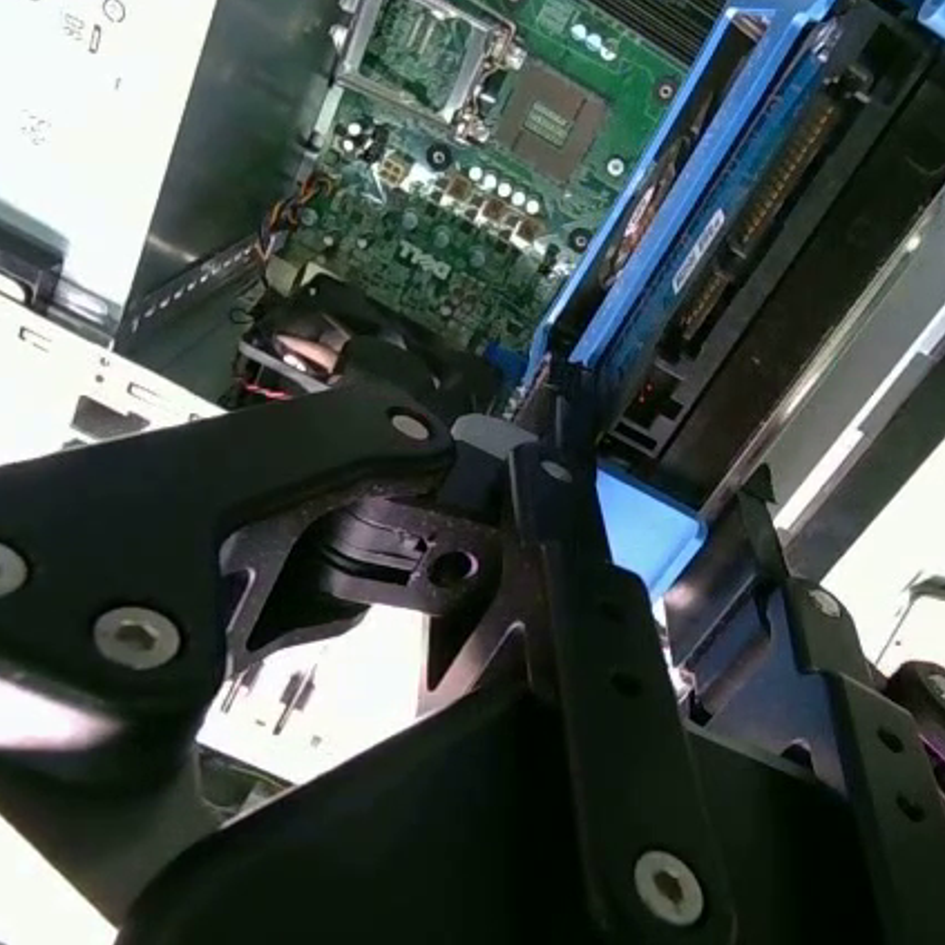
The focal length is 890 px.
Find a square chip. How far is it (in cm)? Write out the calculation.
Pixel: (550, 123)
Endpoints: (508, 99), (591, 147)
Apparent span = √((591 − 508)² + (147 − 99)²) = 96 px
Actual span ≈ 4.2 cm
Depth = focal length × actual span ÷ apparent span = 890 × 4.2 ÷ 96 = 38.9 cm
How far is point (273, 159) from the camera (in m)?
0.37
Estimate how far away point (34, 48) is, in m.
0.26
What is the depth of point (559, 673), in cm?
8.2
